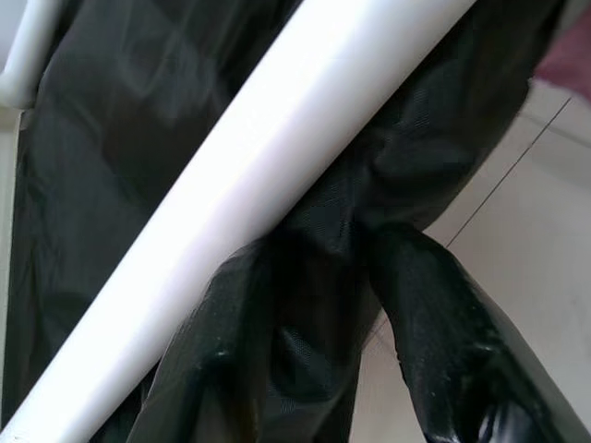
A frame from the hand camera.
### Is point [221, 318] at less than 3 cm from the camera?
no

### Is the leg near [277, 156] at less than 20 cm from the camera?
yes

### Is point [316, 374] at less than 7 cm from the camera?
no

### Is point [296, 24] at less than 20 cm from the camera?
yes

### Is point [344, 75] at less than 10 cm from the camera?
yes

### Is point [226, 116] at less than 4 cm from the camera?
no

